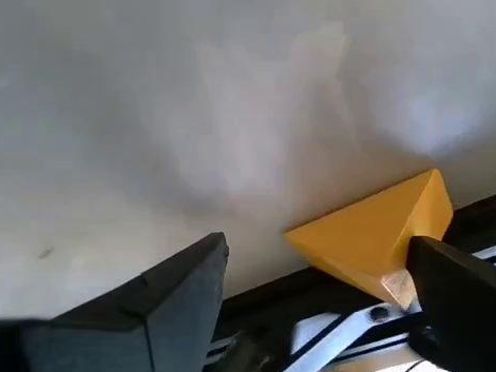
1. What lateral offset separates the yellow wedge block near (381,237) from the gripper's fingertips in centimeters? No need to be exact.
right by 2 cm
2. The yellow wedge block near (381,237) — depth in centimeters? No need to be exact.
11 cm
